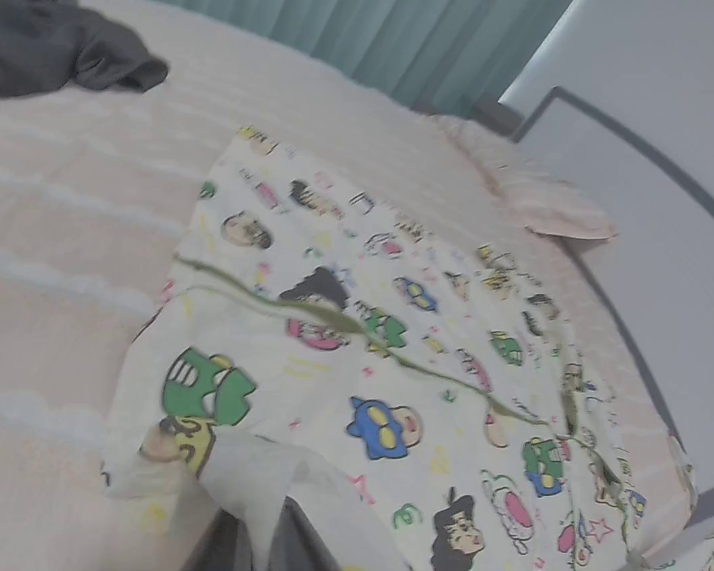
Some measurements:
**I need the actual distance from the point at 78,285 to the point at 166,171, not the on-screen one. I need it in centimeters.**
14.9 centimeters

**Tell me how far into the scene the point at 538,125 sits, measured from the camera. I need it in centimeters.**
139.2 centimeters

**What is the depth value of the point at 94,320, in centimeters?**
14.2 centimeters

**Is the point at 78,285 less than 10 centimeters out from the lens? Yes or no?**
no

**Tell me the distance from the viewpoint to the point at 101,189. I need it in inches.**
8.0 inches

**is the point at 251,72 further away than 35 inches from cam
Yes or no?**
no

